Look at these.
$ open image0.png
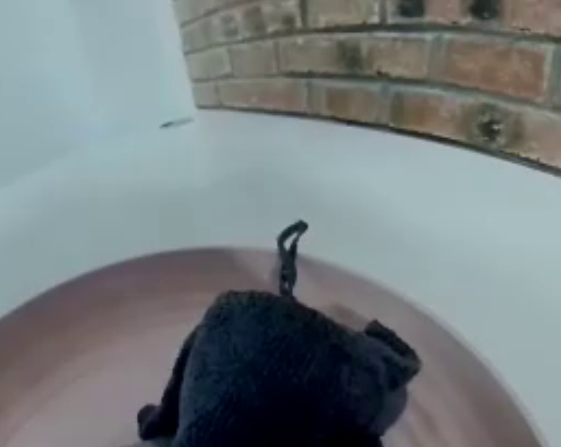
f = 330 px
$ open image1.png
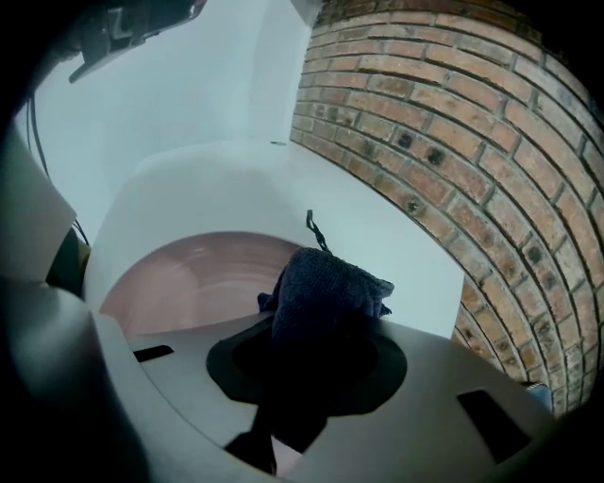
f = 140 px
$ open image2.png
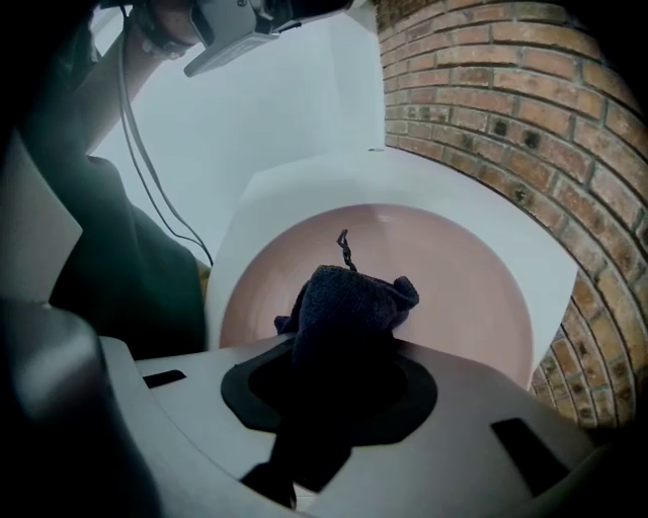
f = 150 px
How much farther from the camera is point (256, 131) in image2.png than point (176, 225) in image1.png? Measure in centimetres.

32.5 cm

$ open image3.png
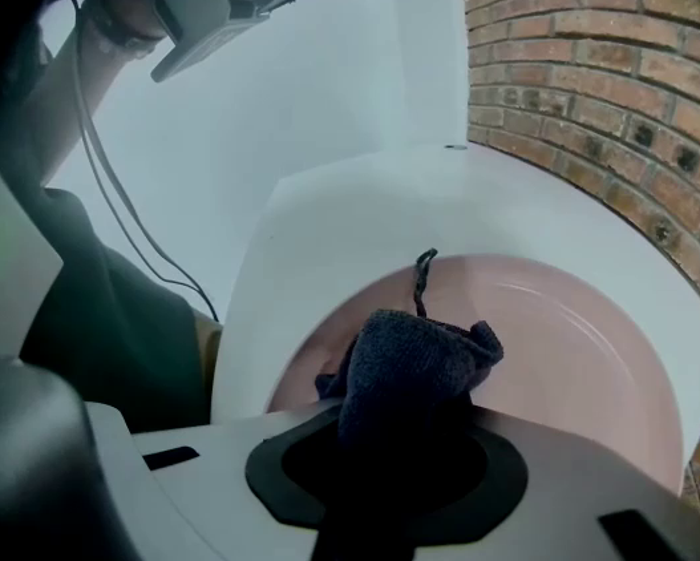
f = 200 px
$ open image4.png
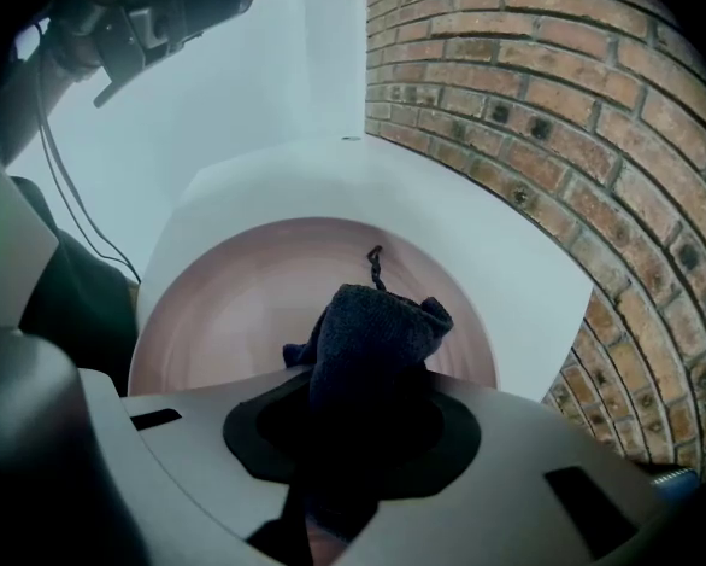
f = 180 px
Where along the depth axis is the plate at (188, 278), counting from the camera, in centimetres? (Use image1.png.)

10.7 cm

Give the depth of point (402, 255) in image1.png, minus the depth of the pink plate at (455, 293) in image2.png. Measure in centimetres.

8.6 cm

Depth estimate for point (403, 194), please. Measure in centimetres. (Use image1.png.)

30.0 cm

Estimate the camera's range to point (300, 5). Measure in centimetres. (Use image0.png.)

42.6 cm

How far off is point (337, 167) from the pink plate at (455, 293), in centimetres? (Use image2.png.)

43.8 cm

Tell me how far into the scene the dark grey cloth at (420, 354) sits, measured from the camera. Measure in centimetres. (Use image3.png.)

6.9 cm

